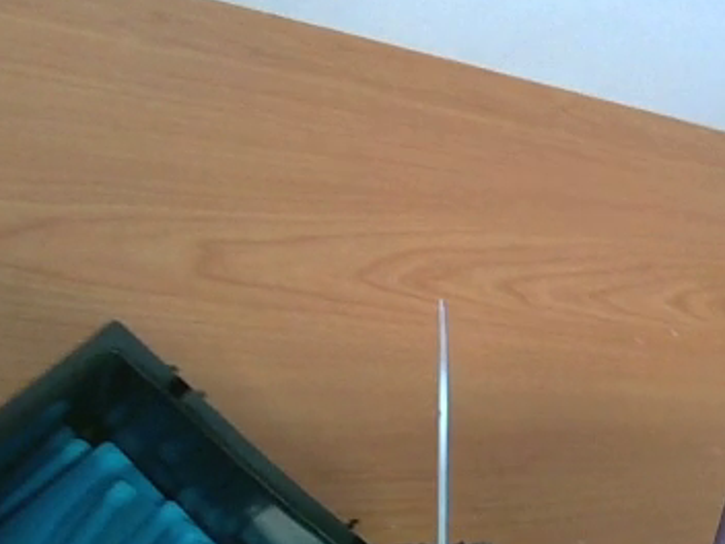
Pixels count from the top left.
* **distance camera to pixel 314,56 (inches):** 21.6
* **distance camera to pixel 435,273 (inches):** 19.2
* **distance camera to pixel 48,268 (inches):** 15.4
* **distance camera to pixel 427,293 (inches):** 18.7
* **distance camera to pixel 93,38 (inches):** 18.9
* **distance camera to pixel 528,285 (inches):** 20.2
